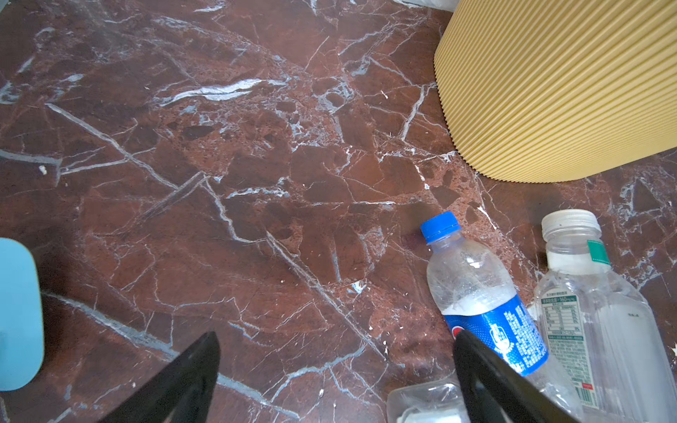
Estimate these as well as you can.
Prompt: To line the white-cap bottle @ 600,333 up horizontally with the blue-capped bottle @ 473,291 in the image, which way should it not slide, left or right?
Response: right

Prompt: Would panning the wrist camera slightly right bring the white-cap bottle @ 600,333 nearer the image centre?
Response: yes

